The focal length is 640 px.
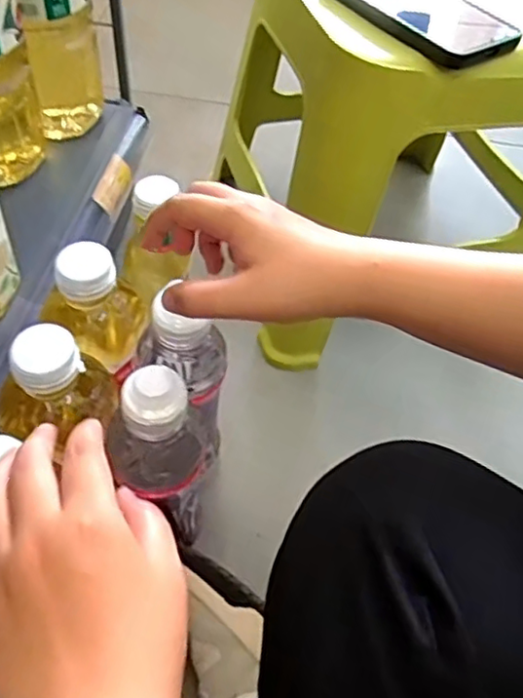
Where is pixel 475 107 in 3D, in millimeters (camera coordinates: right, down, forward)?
(171, -194, 495)

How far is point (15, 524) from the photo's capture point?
11.12 inches

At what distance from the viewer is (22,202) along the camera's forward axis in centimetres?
58.9

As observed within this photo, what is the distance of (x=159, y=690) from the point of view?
25.8 cm

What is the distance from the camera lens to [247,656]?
0.437 m

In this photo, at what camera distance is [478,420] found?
2.201 feet

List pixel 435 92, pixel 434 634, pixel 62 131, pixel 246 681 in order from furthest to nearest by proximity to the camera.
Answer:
pixel 62 131 → pixel 435 92 → pixel 246 681 → pixel 434 634

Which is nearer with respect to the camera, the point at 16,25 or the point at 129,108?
the point at 16,25

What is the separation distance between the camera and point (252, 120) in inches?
30.65

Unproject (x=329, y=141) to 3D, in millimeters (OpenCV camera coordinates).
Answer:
(57, -174, 515)

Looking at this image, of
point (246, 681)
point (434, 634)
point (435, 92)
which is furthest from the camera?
point (435, 92)

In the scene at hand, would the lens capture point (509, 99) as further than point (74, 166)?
No

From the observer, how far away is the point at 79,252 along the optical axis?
1.431ft

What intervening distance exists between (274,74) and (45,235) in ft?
1.072

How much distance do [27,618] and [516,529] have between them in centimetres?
25.2

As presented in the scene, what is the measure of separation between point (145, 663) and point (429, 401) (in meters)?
0.476

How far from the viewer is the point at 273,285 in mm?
352

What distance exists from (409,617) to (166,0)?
4.662 feet

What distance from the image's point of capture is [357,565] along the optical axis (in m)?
0.320

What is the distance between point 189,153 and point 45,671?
0.726 meters

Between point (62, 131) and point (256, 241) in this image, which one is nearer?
point (256, 241)

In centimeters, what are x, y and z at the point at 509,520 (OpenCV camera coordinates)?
(13.6, 9.1, 36.8)

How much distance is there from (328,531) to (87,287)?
22.4 centimetres
